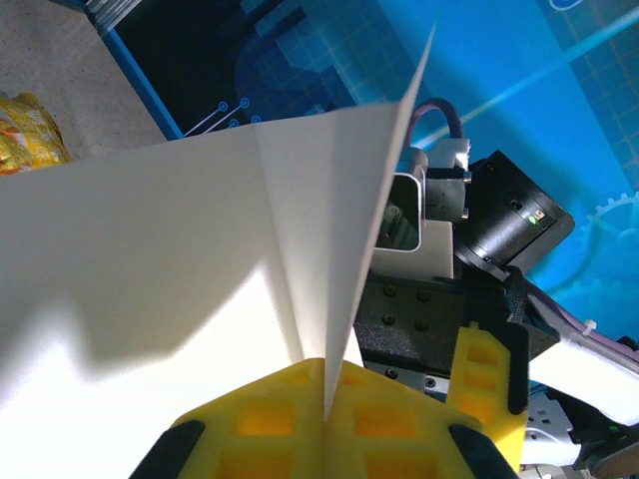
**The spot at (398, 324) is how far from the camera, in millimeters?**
189 mm

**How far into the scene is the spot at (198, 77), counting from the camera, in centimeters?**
71.6 cm

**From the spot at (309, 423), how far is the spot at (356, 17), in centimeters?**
69.7 cm

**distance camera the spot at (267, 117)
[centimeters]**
70.7 cm

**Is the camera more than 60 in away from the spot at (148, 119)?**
no

